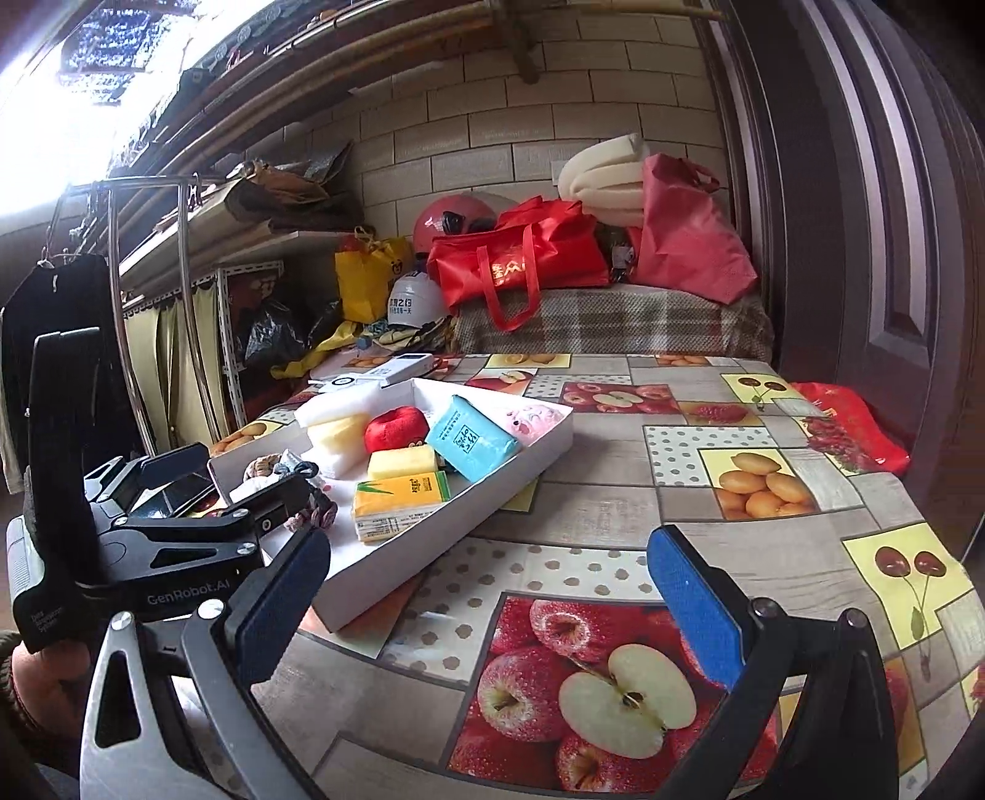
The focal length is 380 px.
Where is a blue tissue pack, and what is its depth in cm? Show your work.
Position in the image: (466, 437)
Edges: (453, 466), (489, 419)
Size in the image = √((489 - 453)² + (466 - 419)²) = 59 px
Real size ≈ 5.0 cm
Distance from the camera = focal length · real size / size in the image = 380 · 5.0 / 59 = 32.2 cm
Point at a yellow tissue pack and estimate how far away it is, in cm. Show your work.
Position in the image: (418, 460)
Edges: (368, 466), (436, 457)
Size in the image = √((436 - 368)² + (466 - 457)²) = 69 px
Real size ≈ 6.0 cm
Distance from the camera = focal length · real size / size in the image = 380 · 6.0 / 69 = 33.0 cm
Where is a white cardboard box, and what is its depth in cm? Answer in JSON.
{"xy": [364, 573], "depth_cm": 19.8}
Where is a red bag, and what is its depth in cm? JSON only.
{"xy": [542, 242], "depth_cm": 75.6}
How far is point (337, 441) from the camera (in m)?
0.355
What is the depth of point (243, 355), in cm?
104.1
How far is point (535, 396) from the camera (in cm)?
53.9
